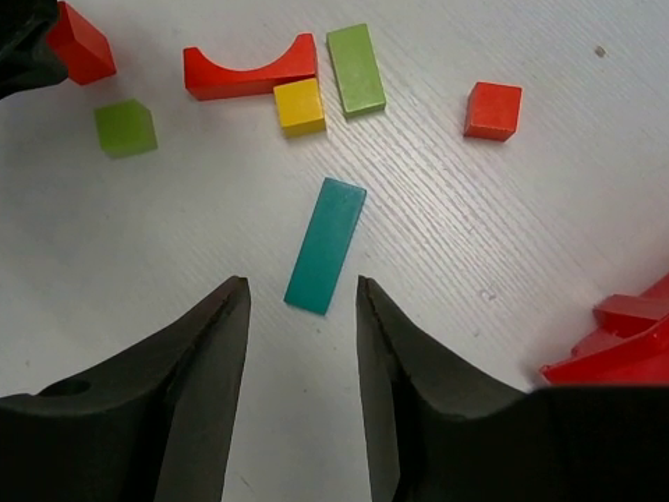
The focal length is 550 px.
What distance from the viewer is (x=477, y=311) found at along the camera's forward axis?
31.6 centimetres

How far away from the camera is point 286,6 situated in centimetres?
32.9

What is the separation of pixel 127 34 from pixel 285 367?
0.748 ft

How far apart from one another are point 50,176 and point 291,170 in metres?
0.152

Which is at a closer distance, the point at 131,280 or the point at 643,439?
the point at 643,439

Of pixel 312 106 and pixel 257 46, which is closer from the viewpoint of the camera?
pixel 312 106

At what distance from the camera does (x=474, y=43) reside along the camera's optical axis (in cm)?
32.1

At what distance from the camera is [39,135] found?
335 millimetres

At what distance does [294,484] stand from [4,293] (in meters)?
0.212

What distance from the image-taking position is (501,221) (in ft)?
1.039

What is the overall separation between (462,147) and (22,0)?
0.230 metres

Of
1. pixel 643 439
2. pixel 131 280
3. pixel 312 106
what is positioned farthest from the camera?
pixel 131 280

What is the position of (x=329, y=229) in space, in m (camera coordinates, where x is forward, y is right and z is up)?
(0.313, -0.003, 0.013)

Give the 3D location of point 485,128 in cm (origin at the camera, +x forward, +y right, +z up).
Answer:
(29.9, 8.3, 6.7)

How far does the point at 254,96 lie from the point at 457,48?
0.411 ft

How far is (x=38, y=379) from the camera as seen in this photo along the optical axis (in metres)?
0.330

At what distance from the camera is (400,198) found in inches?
12.62

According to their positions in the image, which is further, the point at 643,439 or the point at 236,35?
the point at 236,35

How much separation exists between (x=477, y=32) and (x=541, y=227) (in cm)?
12.2

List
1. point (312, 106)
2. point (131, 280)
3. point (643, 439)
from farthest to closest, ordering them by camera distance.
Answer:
point (131, 280) → point (312, 106) → point (643, 439)

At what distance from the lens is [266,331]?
1.059ft

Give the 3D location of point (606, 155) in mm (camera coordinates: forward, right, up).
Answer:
(314, 157, 55)

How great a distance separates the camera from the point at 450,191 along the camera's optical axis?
319 millimetres
